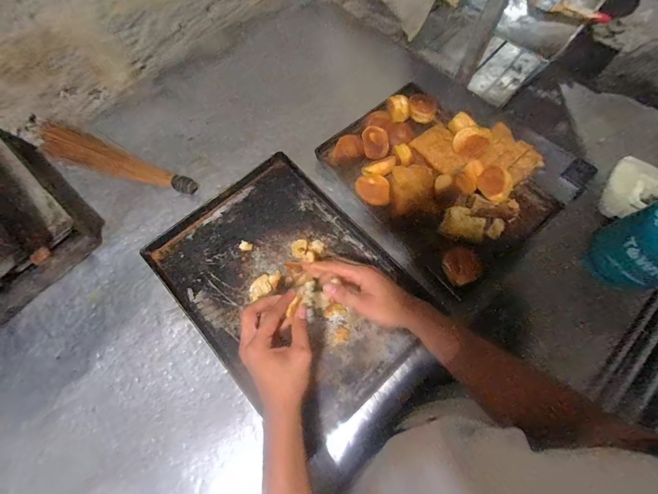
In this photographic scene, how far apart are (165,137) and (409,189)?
535 mm

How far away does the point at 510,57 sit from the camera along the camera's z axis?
3.031ft

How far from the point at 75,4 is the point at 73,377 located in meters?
0.689

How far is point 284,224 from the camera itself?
679mm

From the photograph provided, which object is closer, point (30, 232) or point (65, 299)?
point (30, 232)

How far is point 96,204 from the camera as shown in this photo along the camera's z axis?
67.7 cm

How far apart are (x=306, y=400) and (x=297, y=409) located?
0.173m

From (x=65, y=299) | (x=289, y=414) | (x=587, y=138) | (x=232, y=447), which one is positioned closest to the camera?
(x=289, y=414)

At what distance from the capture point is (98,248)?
2.129 ft

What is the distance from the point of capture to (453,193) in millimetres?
630

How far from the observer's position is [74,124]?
2.528 feet

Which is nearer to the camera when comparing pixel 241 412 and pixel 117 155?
pixel 241 412

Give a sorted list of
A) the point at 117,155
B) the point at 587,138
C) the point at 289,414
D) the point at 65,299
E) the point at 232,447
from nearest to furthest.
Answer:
the point at 289,414, the point at 232,447, the point at 65,299, the point at 117,155, the point at 587,138

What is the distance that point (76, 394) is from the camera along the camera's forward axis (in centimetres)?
58.0

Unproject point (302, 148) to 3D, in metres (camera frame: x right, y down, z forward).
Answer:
(-0.059, -0.215, 0.731)

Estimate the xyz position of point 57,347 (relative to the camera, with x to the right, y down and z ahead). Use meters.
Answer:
(-0.487, 0.180, 0.599)

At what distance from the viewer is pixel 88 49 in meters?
0.692

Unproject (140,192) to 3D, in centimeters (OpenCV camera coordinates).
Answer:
(-38.8, -11.2, 68.9)

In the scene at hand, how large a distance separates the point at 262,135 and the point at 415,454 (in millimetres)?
651

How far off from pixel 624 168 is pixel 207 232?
1.919 metres

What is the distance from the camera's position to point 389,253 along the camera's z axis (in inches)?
25.55

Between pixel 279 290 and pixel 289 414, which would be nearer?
pixel 289 414

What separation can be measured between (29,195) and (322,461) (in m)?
0.672
